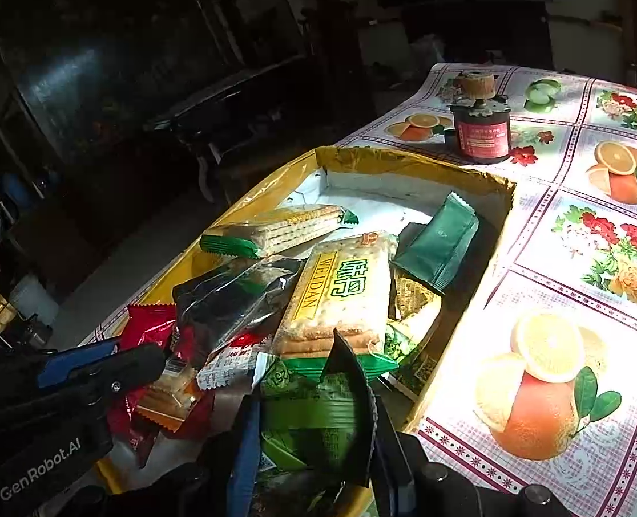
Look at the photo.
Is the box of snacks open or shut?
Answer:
Open at the top
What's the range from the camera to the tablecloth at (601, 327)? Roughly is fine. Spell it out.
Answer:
One hundred fifty-one millimetres.
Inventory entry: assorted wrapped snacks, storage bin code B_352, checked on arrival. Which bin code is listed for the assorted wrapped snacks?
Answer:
B_352
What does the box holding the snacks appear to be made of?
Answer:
It appears to be made of cardboard, with yellowish tape along its edges.
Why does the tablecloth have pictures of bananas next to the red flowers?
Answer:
The fruit pictured near the red flowers is orange citrus, not bananas.
